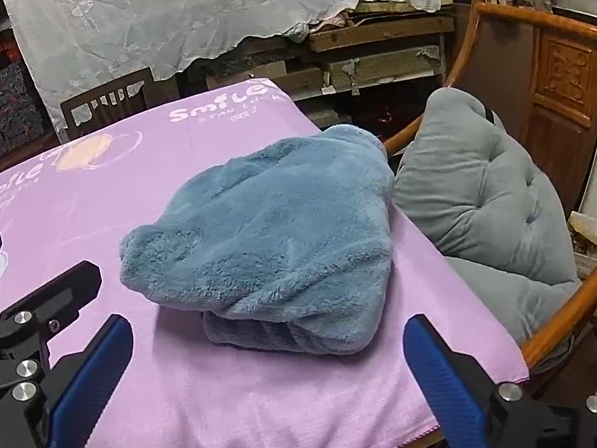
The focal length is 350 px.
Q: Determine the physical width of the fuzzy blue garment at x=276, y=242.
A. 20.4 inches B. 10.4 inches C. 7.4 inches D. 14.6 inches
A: C
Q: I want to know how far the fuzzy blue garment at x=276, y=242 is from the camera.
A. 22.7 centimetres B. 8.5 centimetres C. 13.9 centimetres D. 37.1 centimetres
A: A
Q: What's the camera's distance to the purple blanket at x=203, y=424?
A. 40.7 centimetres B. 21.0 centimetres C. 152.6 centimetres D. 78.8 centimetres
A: B
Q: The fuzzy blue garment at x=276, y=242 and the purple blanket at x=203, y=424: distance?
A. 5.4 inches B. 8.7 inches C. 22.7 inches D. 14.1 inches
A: A
